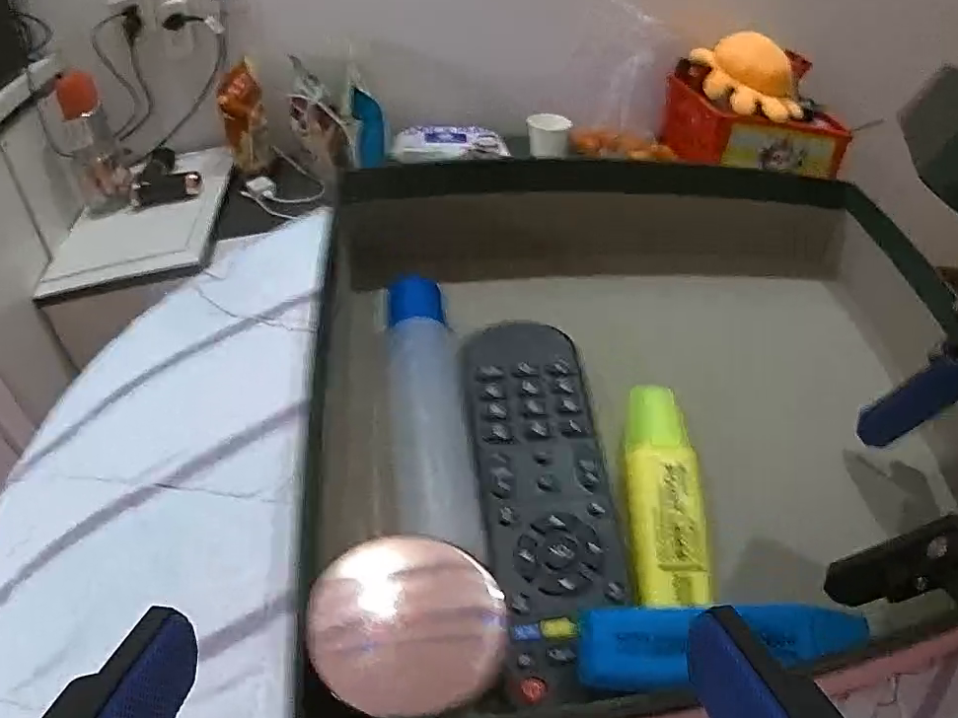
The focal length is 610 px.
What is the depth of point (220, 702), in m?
0.164
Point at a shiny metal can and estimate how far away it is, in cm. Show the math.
Location: (407, 628)
Opposite edges: (306, 627), (506, 627)
Apparent span = 506 - 306 = 200 px
Actual span ~ 4.5 cm
Depth = focal length * actual span / apparent span = 610 * 4.5 / 200 = 13.7 cm
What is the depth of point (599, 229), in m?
0.273
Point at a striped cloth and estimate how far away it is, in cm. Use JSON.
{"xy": [135, 479], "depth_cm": 21.7}
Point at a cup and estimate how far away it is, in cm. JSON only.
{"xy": [547, 134], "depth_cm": 92.1}
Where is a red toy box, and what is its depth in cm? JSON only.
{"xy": [747, 129], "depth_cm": 83.8}
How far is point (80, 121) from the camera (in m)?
0.749
